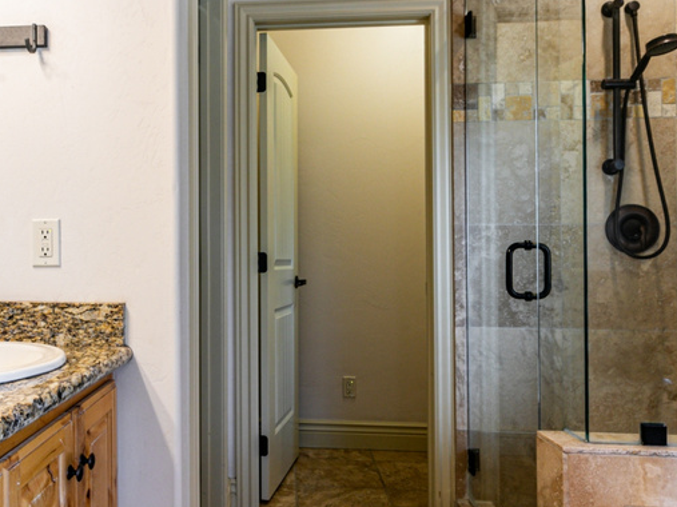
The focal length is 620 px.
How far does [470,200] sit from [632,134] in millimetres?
738

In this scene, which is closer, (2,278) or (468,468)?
(2,278)

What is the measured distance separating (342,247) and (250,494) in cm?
160

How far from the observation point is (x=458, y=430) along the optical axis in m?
2.61

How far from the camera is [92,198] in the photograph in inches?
54.5

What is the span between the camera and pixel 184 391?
4.62 feet

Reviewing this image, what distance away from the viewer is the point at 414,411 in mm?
3655

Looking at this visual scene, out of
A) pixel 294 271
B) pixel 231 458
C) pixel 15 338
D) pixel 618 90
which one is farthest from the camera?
pixel 294 271

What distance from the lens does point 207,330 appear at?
2311mm

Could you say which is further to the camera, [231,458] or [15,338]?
[231,458]

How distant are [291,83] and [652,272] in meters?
1.94

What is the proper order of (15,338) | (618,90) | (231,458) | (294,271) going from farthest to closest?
1. (294,271)
2. (231,458)
3. (618,90)
4. (15,338)

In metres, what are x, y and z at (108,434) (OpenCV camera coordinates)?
(-0.50, 0.39, 1.25)

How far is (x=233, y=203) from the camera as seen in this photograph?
2.52 m

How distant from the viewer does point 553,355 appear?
2012 mm

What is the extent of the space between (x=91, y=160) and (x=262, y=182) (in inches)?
51.9

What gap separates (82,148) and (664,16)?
1667 mm

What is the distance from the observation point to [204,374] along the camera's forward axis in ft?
7.45

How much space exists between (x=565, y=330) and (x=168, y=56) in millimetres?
1346

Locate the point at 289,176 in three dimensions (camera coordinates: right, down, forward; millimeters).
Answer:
(-264, -371, 3135)

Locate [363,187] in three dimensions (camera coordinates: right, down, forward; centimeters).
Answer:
(11, -36, 371)

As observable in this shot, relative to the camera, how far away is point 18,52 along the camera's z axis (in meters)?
1.41

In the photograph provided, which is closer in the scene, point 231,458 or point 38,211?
point 38,211
